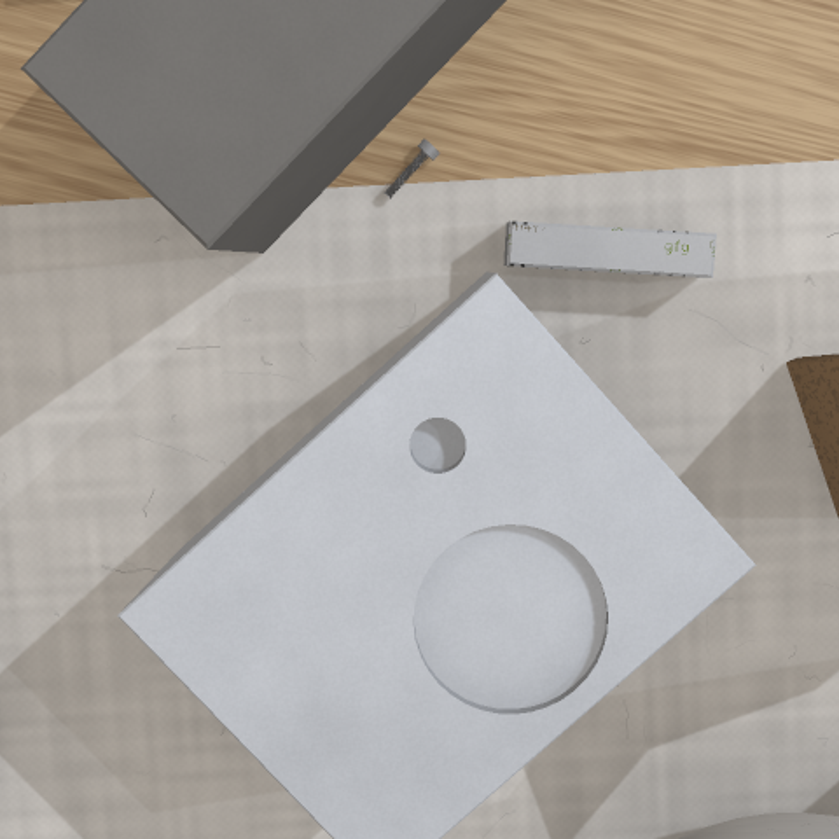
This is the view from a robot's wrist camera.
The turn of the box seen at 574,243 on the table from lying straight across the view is 3°.
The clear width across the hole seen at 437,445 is 1.2 cm.
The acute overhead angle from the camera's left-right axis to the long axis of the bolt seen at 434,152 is 48°.
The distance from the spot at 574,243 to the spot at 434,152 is 4.5 cm.
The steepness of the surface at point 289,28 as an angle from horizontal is 0°.
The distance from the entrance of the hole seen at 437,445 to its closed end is 0.6 cm.
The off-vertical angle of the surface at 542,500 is 90°.
